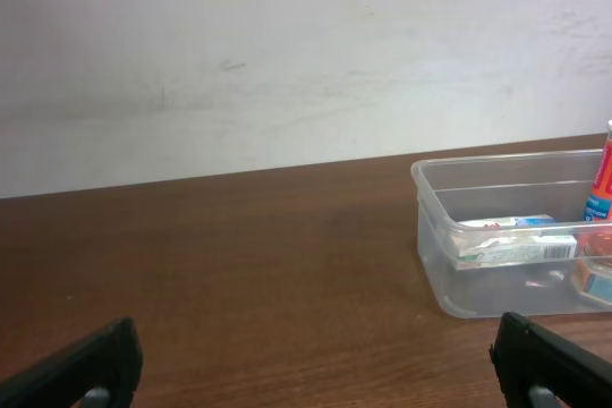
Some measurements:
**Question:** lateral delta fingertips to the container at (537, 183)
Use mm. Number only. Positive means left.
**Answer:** -226

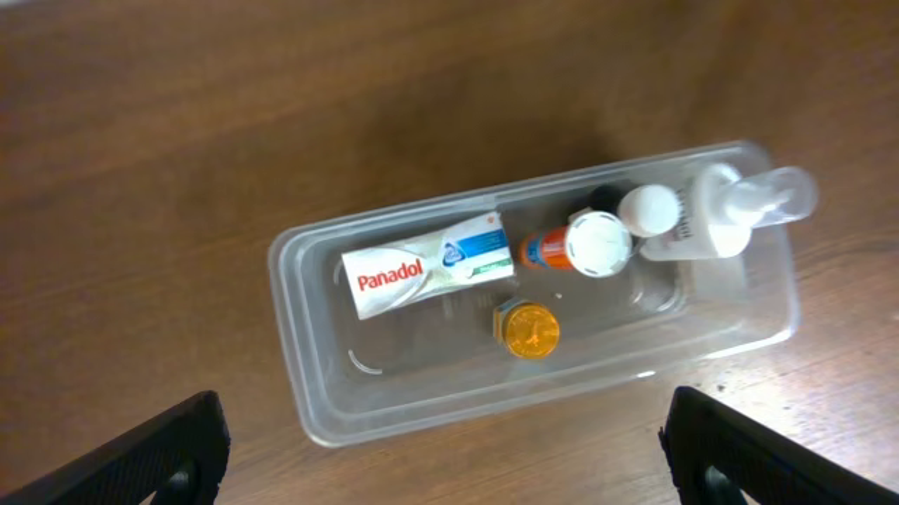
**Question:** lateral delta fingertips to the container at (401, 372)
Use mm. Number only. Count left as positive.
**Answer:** 40

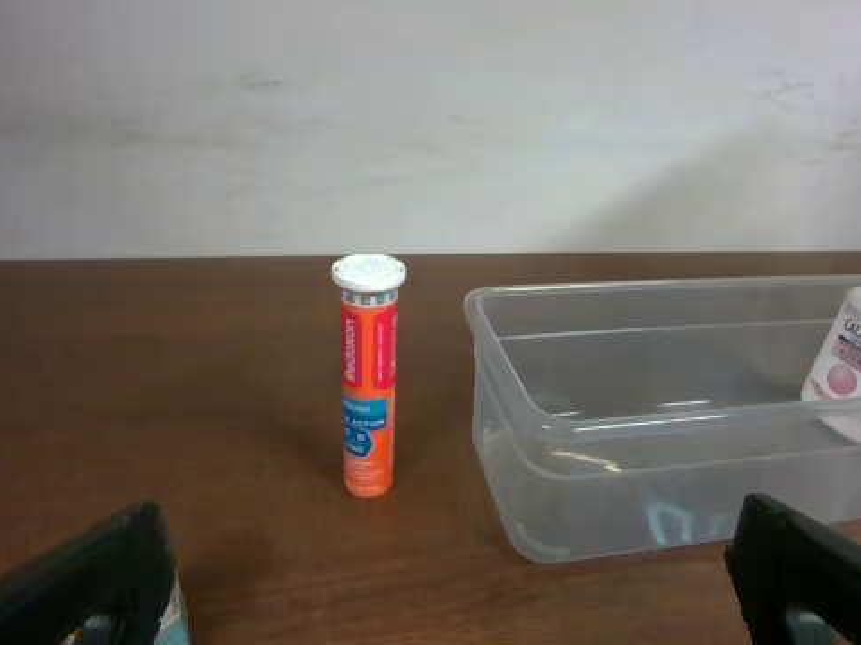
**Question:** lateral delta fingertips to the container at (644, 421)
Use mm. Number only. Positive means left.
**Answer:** -82

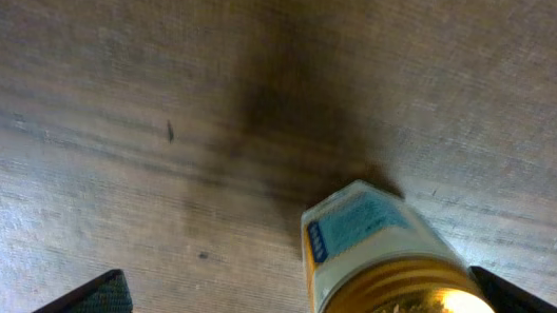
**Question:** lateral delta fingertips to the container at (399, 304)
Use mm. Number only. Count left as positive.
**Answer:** -22

